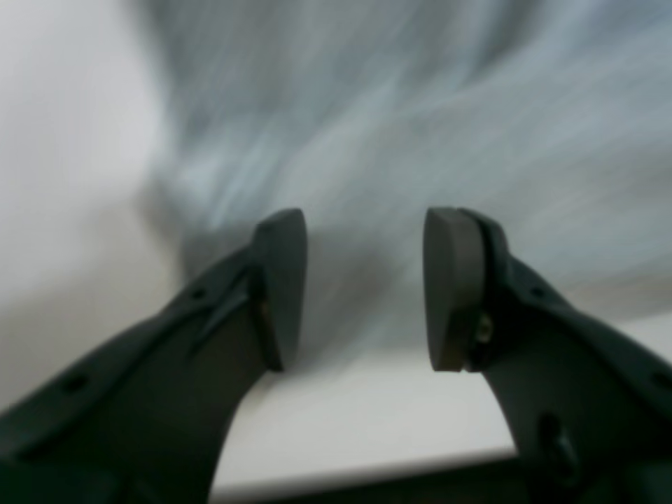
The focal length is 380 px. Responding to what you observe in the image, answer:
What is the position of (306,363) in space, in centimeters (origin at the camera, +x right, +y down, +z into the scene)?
(-1.3, 5.2, 17.8)

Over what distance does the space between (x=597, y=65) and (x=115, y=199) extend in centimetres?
21.5

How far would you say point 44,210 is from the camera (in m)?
0.194

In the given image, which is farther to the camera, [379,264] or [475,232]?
[379,264]

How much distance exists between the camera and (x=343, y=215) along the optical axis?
0.165 metres

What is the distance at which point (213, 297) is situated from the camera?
8.4cm

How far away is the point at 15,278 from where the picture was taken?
0.662ft

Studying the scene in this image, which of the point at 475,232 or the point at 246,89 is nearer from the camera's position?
the point at 475,232

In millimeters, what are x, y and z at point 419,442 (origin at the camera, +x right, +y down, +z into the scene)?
(39, 89, 174)

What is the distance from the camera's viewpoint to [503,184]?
5.97 inches

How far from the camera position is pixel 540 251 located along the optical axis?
0.152 metres

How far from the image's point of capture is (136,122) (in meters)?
0.181

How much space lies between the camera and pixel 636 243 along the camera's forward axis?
0.146m

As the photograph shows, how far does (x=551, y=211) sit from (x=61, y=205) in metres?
0.222

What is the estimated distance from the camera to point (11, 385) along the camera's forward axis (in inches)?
8.38

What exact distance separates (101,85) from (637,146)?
0.760 feet

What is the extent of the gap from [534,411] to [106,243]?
0.625 ft

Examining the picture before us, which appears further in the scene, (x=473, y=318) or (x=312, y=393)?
(x=312, y=393)

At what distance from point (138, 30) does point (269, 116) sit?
0.232 feet

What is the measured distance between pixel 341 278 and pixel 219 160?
0.075 m

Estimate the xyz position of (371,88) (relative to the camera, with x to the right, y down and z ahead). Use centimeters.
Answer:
(1.5, -6.8, 15.7)
